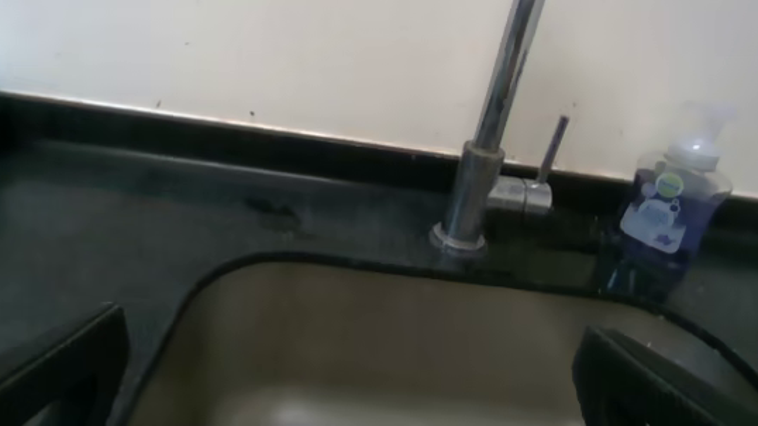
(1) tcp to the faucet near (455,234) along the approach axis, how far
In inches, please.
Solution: 11.1 in.
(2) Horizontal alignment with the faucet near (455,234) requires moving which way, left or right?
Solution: Right.
